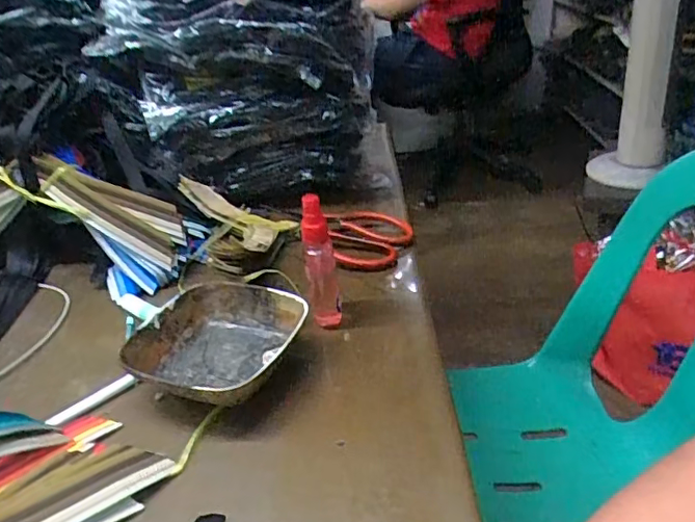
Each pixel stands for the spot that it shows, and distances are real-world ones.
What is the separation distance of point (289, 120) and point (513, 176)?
1.688 metres

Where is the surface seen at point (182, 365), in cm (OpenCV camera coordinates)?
(-13.6, 8.6, 46.8)

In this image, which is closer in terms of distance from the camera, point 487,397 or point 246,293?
point 246,293

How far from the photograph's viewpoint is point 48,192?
58.8 centimetres

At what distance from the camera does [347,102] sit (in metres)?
0.658

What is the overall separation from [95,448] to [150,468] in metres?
0.049

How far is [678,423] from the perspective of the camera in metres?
0.758

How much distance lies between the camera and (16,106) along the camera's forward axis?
59.8 cm

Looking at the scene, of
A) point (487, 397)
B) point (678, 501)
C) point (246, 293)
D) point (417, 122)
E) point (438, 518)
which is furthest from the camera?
point (417, 122)

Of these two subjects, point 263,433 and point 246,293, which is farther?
point 246,293

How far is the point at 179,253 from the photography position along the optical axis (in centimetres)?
59.7

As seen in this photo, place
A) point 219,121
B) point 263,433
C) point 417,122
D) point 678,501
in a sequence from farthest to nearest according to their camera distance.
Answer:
point 417,122
point 219,121
point 263,433
point 678,501

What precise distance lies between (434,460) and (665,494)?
0.136 meters

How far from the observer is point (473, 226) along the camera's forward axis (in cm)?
220.4

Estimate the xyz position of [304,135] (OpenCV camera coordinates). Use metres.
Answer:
(-0.051, -0.150, 0.691)

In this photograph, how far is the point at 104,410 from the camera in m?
0.440

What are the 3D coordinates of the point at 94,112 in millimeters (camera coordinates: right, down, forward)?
(-288, -168, 643)

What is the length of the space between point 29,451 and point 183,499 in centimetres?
11.1

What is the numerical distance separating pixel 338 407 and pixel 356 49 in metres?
0.384

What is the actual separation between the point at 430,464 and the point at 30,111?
54.0cm

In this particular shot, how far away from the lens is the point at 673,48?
5.279 ft

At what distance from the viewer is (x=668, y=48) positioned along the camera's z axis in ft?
5.270

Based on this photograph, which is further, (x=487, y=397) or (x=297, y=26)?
(x=487, y=397)
